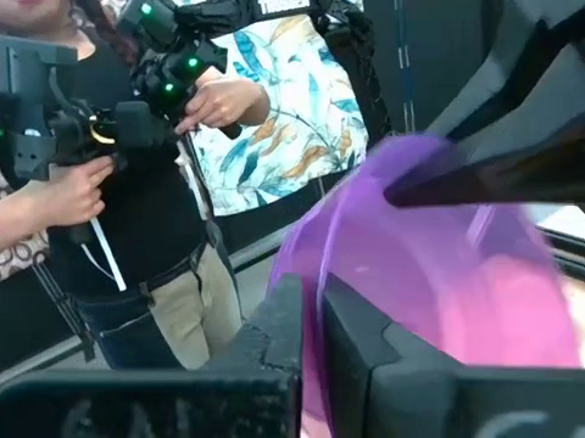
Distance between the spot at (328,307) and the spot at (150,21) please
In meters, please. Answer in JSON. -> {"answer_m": 0.500}
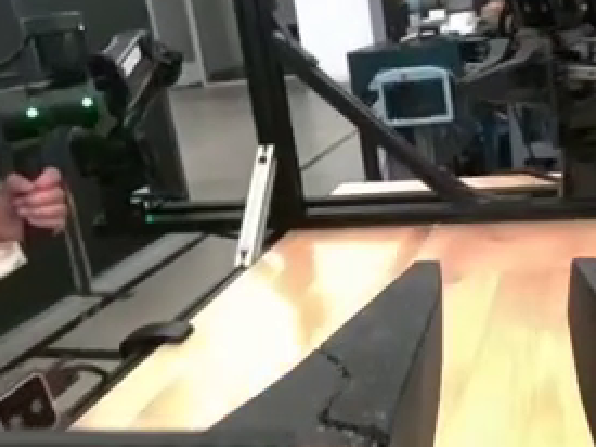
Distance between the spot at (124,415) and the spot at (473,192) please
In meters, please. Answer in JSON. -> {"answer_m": 0.437}
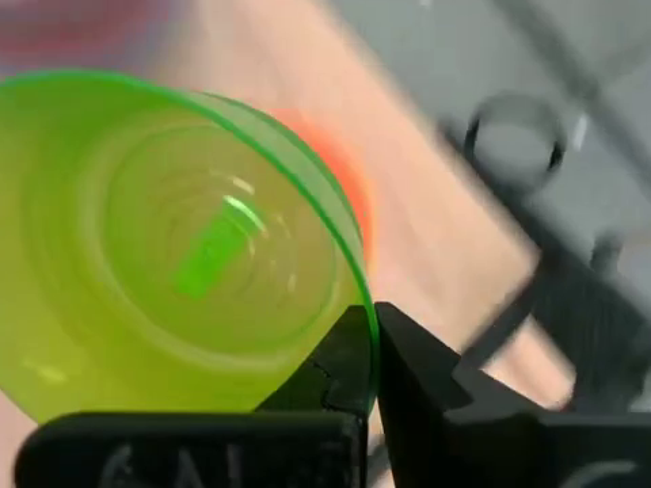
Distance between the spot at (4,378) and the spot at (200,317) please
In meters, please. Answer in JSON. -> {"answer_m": 0.058}
